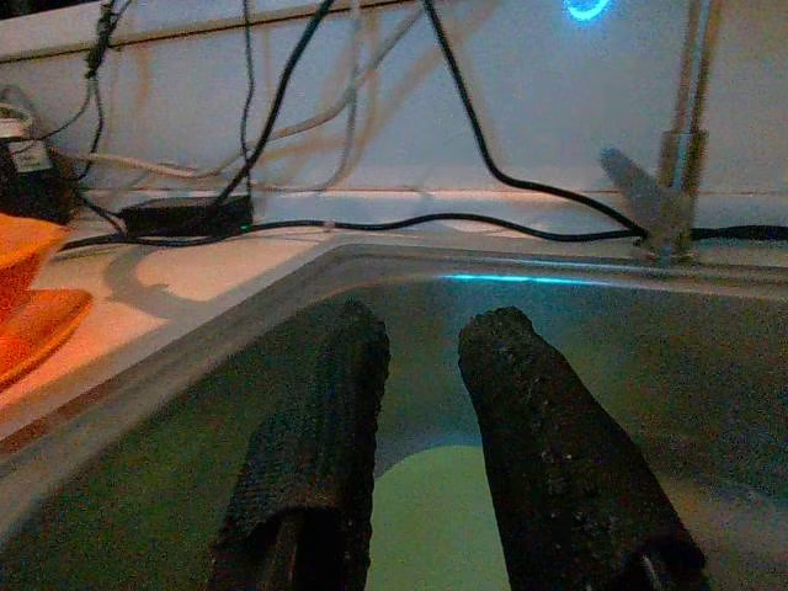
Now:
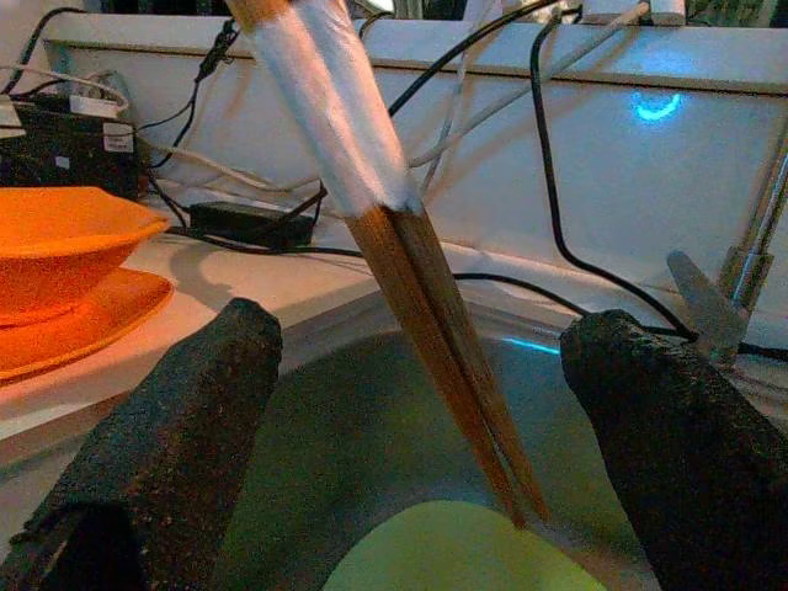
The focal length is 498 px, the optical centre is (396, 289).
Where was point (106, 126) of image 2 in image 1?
[13, 146]
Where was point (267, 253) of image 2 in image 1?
[207, 242]
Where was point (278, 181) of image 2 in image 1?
[205, 166]
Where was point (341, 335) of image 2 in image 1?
[284, 308]
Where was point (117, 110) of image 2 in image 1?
[21, 126]
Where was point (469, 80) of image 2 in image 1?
[371, 15]
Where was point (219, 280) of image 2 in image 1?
[155, 280]
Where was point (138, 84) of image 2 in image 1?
[39, 94]
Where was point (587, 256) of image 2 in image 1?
[528, 175]
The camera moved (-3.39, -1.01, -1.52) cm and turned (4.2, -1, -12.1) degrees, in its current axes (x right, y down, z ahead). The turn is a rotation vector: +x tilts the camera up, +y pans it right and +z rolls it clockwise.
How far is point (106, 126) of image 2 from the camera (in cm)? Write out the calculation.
Same point in image 1: (13, 146)
Lens distortion: small
Corrected for the turn = (13, 146) rotated by (-4.2, 1, 12.1) degrees = (68, 113)
Shift in x = 68 - 106 = -38 px
Pixels from centre = 68 - 396 = -328 px
Depth = (focal length * move right - pixels from centre * move ahead) / shift = (498 * (-3.39) - (-328) * (-1.52)) / (-38) = (-1688.22 - 498.56) / (-38) = -2186.78 / (-38) = 57.5 cm
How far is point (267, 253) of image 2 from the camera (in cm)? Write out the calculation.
Same point in image 1: (207, 242)
Lens distortion: small
Corrected for the turn = (207, 242) rotated by (-4.2, 1, 12.1) degrees = (228, 241)
Shift in x = 228 - 267 = -39 px
Pixels from centre = 228 - 396 = -168 px
Depth = (focal length * move right - pixels from centre * move ahead) / shift = (498 * (-3.39) - (-168) * (-1.52)) / (-39) = (-1688.22 - 255.36) / (-39) = -1943.58 / (-39) = 49.8 cm
